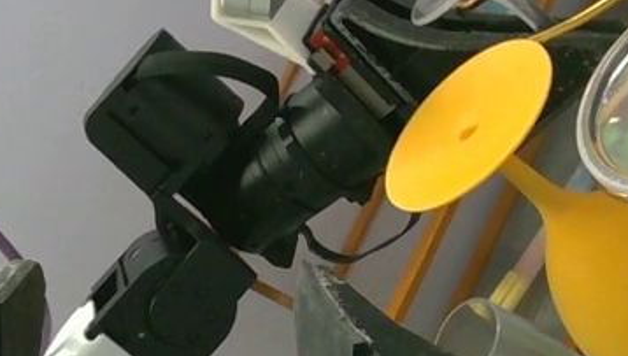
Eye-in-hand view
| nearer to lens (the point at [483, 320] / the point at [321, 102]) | The point at [321, 102] |
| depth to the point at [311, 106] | 14.5 inches |
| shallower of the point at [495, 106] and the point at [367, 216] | The point at [495, 106] |
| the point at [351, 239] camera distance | 30.1 inches |
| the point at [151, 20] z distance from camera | 28.1 inches |
